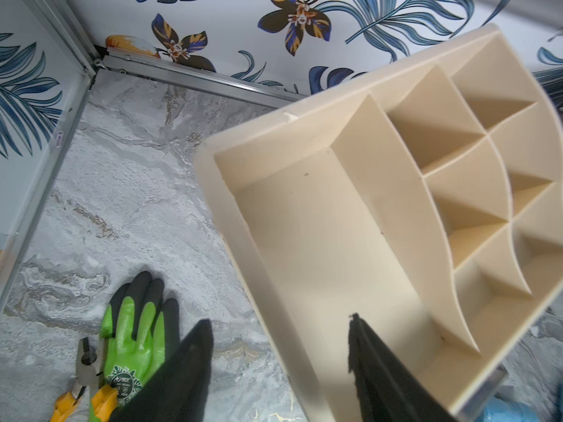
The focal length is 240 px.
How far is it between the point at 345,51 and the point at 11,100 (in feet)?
1.581

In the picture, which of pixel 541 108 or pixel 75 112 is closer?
pixel 541 108

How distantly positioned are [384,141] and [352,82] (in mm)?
35

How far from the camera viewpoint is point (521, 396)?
15.91 inches

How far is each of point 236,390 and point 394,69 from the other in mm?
378

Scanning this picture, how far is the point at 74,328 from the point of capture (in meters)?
0.305

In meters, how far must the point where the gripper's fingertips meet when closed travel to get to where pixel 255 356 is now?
0.283

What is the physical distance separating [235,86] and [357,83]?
38.3 centimetres

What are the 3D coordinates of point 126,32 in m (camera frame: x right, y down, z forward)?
(-0.259, -0.281, 0.383)

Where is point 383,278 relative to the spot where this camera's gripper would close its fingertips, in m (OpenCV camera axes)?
(0.064, -0.006, 0.055)

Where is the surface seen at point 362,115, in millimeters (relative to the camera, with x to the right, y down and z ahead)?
(47, -52, 134)

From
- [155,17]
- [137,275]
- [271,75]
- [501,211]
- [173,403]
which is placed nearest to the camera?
[173,403]

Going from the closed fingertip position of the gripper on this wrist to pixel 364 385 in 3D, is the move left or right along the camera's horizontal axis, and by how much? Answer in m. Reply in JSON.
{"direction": "right", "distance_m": 0.028}

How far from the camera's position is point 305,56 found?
1.288 ft

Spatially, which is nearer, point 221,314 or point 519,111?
point 519,111

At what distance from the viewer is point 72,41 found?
355mm

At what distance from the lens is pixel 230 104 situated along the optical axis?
1.356ft

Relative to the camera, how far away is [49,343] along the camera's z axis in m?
0.297

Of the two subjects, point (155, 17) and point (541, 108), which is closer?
point (541, 108)

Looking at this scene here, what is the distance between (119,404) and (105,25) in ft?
1.694

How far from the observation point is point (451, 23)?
314mm

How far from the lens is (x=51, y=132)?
37.6 centimetres

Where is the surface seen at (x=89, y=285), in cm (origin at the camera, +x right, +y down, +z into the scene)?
(-25.4, 9.1, 31.7)

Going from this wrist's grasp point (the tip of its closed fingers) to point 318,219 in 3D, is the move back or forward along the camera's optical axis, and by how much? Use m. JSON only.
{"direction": "forward", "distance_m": 0.054}

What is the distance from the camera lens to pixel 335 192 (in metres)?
0.158

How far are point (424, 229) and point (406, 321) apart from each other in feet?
0.191

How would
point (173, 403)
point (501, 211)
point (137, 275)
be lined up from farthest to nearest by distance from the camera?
1. point (137, 275)
2. point (501, 211)
3. point (173, 403)
